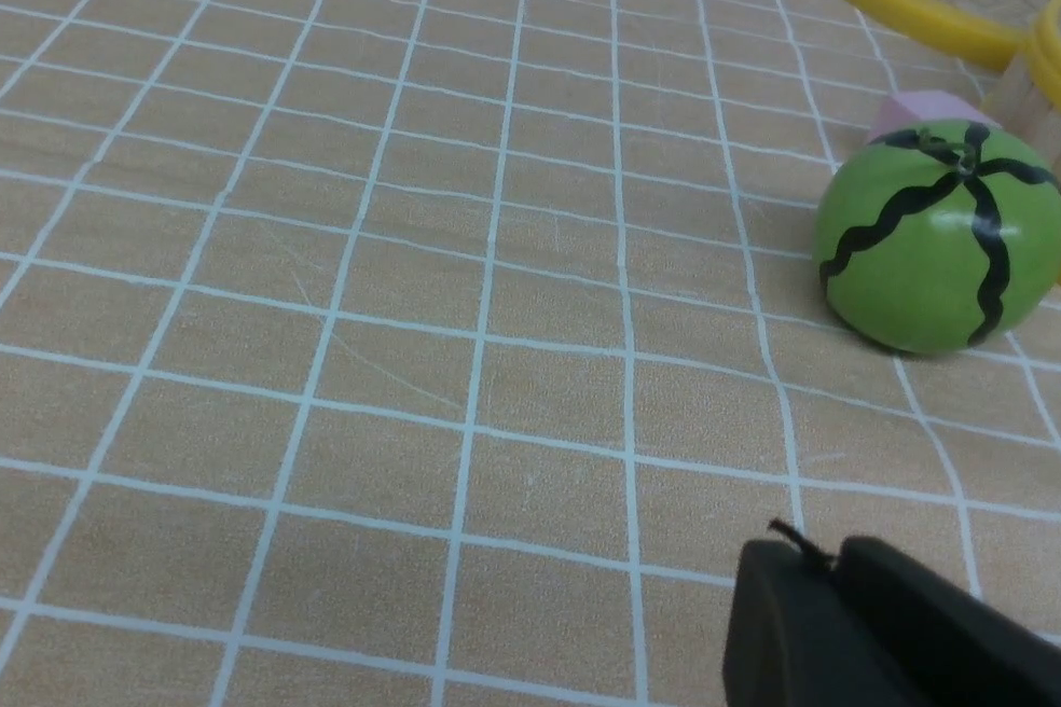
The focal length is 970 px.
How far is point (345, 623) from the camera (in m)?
0.238
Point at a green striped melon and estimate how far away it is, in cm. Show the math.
Position in the image: (940, 236)
Opposite edges: (904, 126), (976, 343)
Apparent span = sqrt((976 - 904)**2 + (343 - 126)**2) = 229 px
Actual span ~ 7.5 cm
Depth = focal length * actual span / apparent span = 970 * 7.5 / 229 = 31.8 cm
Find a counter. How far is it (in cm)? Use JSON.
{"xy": [283, 345], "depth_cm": 30.3}
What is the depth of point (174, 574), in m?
0.241
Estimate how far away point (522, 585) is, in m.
0.253
